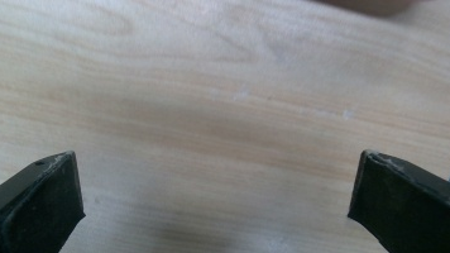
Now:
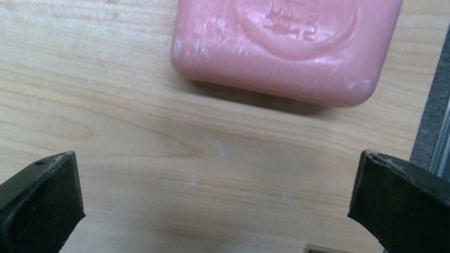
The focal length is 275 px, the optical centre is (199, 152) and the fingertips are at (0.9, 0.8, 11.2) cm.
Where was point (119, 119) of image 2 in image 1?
[163, 11]
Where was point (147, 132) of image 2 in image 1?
[195, 28]
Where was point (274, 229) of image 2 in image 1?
[330, 153]
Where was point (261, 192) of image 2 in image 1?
[319, 109]
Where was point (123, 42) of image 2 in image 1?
out of view
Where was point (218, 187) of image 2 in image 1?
[271, 100]
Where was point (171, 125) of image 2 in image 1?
[223, 22]
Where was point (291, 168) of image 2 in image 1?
[356, 82]
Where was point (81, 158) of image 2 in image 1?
[117, 60]
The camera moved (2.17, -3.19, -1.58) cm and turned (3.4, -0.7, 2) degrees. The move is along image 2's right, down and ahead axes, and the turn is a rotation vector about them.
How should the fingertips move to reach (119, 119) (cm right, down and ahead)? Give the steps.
Match in image 1: (163, 11)
Lens distortion: small
Corrected for the turn = (163, 11) rotated by (-3.4, 0.7, -2) degrees = (163, 32)
Parallax in y = 32 - 119 = -87 px
Pixels from centre = 32 - 152 = -120 px
Depth = (focal length * move down - pixels from centre * move ahead) / parallax = (275 * (-3.19) - (-120) * (-1.58)) / (-87) = (-877.25 - 189.6) / (-87) = -1066.85 / (-87) = 12.3 cm
Right of the camera = (x - centre x) * depth / focal length = (119 - 199) * 12.3 / 275 = -3.6 cm
Down from the camera = (y - centre y) * depth / focal length = (119 - 152) * 12.3 / 275 = -1.5 cm
Offset = (right, down, depth) - fingertips = (-3.6, -1.5, 12.3) - (0.9, 0.8, 11.2) = (-4.5, -2.3, 1.1) cm
Between the fingers? no
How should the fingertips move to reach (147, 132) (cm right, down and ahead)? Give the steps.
Match in image 1: (195, 28)
Lens distortion: small
Corrected for the turn = (195, 28) rotated by (-3.4, 0.7, -2) degrees = (194, 47)
Parallax in y = 47 - 132 = -85 px
Pixels from centre = 47 - 152 = -105 px
Depth = (focal length * move down - pixels from centre * move ahead) / parallax = (275 * (-3.19) - (-105) * (-1.58)) / (-85) = (-877.25 - 165.9) / (-85) = -1043.15 / (-85) = 12.3 cm
Right of the camera = (x - centre x) * depth / focal length = (147 - 199) * 12.3 / 275 = -2.3 cm
Down from the camera = (y - centre y) * depth / focal length = (132 - 152) * 12.3 / 275 = -0.9 cm
Offset = (right, down, depth) - fingertips = (-2.3, -0.9, 12.3) - (0.9, 0.8, 11.2) = (-3.2, -1.7, 1.1) cm
Between the fingers? maybe
